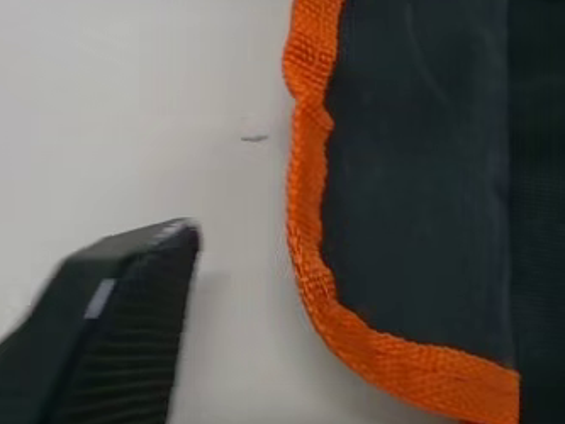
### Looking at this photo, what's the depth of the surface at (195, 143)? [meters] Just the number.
0.14

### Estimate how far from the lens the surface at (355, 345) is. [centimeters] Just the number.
10

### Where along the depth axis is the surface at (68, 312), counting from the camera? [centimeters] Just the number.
7

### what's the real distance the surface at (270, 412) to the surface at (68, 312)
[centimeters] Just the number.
6

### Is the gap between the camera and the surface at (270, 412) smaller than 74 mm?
No

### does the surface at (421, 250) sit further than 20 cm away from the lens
No

